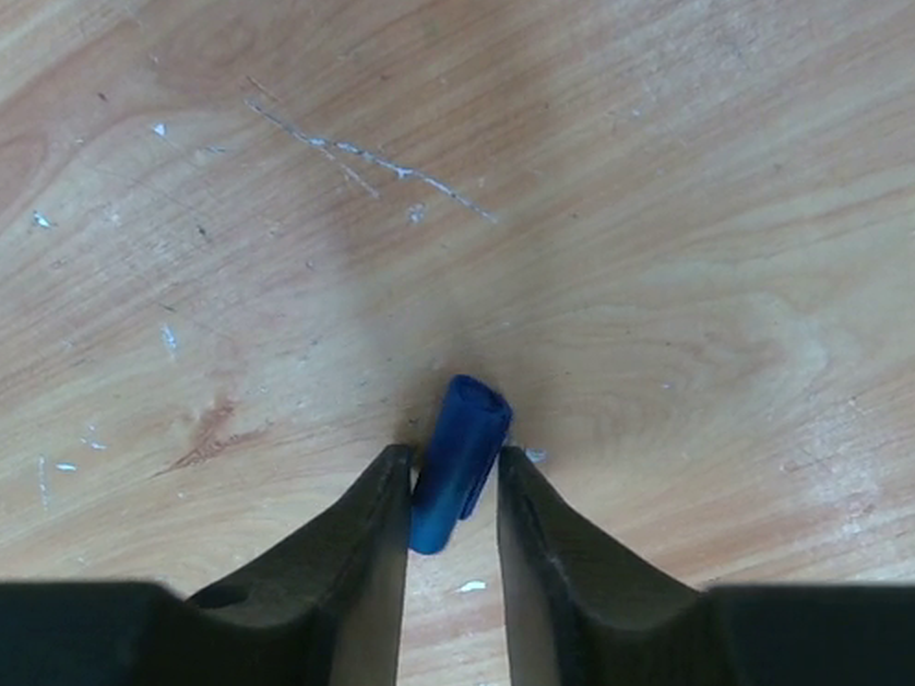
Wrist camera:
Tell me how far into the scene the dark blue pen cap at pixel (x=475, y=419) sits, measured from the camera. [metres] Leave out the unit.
0.137
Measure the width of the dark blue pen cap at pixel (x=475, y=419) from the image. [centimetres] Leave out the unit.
1.3
